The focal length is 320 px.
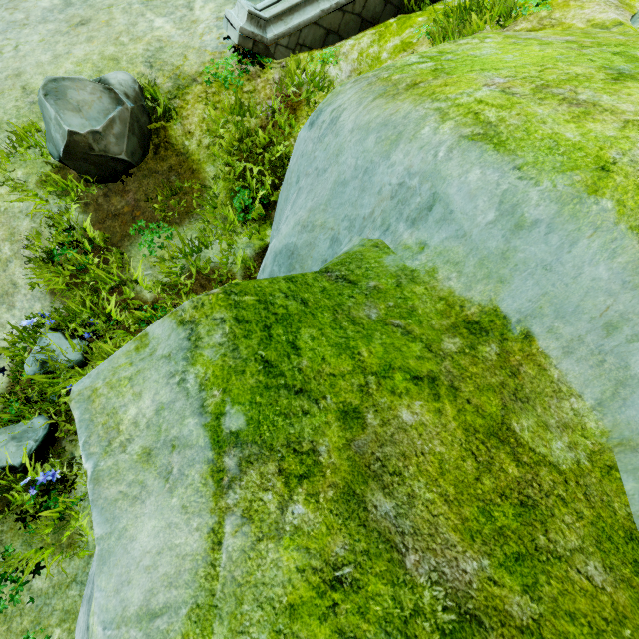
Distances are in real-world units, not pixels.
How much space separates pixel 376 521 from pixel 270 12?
6140mm

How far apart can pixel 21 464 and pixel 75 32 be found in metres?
6.13

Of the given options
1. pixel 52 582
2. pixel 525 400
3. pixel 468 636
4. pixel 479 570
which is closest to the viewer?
pixel 468 636

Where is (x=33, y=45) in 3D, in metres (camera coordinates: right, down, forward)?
(-4.29, -4.11, 4.79)

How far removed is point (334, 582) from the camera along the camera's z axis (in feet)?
3.78

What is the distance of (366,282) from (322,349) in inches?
20.9

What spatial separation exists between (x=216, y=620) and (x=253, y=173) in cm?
483

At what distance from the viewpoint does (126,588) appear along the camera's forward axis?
54.9 inches

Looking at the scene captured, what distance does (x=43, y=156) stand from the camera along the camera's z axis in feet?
13.4

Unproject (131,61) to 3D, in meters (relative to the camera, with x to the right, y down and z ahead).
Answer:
(-2.81, -3.85, 4.77)

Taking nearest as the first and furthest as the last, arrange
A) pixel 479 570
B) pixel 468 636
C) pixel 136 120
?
pixel 468 636
pixel 479 570
pixel 136 120

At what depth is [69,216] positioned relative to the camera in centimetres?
414

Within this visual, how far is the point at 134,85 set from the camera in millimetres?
4117

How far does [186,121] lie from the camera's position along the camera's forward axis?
4.62m

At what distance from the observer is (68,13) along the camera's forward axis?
197 inches

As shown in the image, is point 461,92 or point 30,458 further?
point 30,458

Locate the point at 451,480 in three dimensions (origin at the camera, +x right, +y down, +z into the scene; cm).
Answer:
(53, 65, 129)

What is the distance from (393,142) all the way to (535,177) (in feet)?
2.96

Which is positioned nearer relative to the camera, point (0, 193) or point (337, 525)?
point (337, 525)

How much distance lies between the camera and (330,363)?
5.18 feet

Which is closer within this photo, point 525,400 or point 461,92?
point 525,400

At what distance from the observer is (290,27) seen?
461 centimetres

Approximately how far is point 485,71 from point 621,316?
201cm
